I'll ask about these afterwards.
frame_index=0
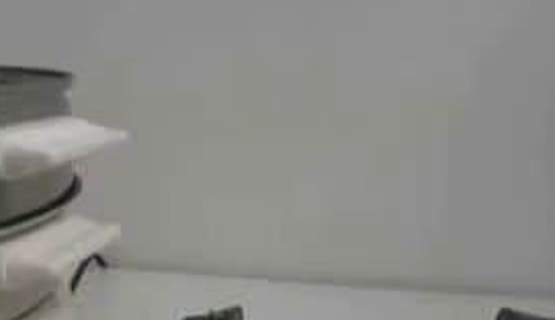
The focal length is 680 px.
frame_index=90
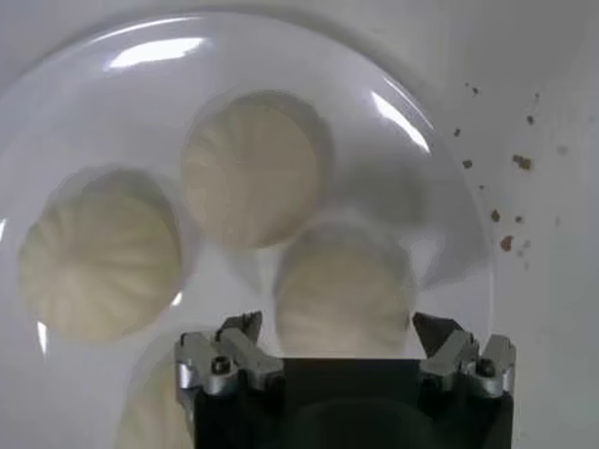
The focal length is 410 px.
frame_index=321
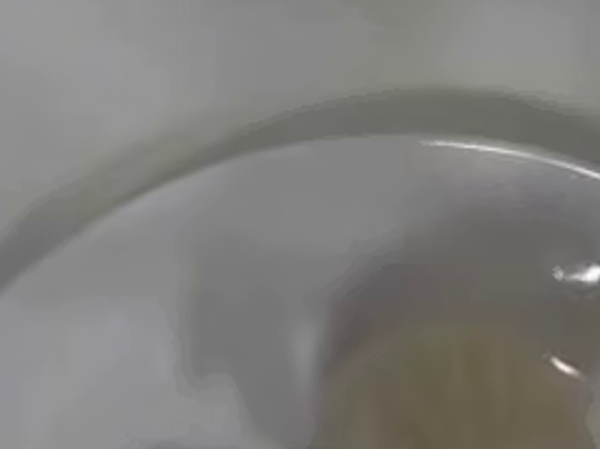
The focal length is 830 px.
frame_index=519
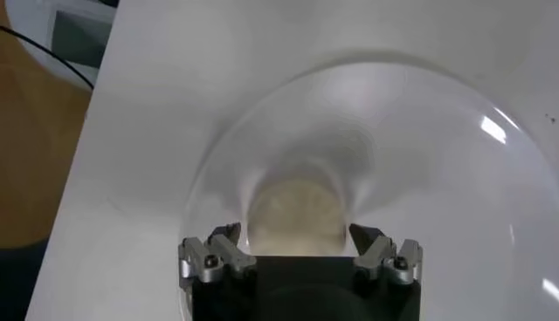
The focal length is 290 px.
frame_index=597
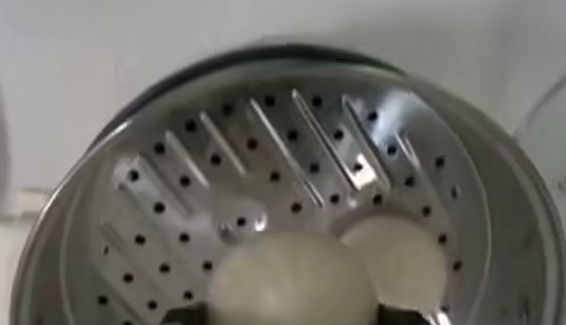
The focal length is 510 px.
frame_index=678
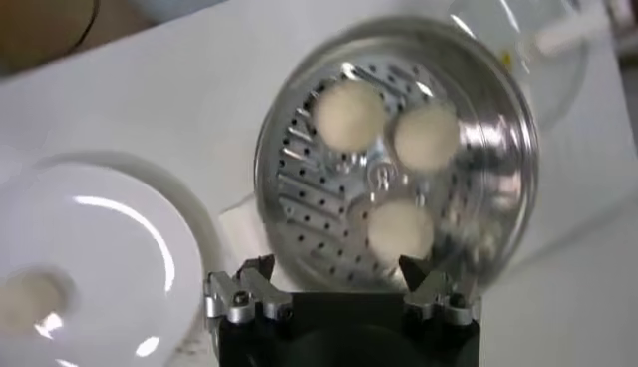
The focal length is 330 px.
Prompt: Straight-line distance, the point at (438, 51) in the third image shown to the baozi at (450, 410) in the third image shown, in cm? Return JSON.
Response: {"estimate_cm": 10.9}

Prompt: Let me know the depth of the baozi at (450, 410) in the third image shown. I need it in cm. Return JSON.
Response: {"estimate_cm": 22.3}

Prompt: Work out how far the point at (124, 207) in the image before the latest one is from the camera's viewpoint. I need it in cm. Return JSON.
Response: {"estimate_cm": 30.3}

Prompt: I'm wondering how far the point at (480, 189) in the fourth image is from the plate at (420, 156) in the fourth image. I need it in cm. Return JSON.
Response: {"estimate_cm": 5.9}

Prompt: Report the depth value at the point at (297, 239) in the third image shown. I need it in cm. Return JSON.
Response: {"estimate_cm": 23.1}

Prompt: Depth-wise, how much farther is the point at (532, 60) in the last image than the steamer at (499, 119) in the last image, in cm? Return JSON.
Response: {"estimate_cm": 15.4}

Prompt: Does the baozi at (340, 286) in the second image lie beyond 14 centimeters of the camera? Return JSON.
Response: {"estimate": true}

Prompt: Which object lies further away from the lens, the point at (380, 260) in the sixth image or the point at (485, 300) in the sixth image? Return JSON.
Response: {"estimate": "point at (485, 300) in the sixth image"}

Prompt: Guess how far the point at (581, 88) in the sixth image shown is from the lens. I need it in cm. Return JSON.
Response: {"estimate_cm": 60.3}

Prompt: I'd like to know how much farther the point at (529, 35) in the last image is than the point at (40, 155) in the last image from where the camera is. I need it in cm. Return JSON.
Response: {"estimate_cm": 12.9}

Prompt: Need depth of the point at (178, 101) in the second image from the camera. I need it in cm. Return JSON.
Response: {"estimate_cm": 23.7}

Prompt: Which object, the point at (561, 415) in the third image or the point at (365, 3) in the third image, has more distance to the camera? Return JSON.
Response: {"estimate": "point at (365, 3) in the third image"}

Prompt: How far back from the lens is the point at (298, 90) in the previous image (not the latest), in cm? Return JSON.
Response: {"estimate_cm": 29.5}

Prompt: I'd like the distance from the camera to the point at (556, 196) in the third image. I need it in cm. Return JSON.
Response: {"estimate_cm": 22.4}

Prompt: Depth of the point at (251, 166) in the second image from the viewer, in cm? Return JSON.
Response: {"estimate_cm": 21.8}

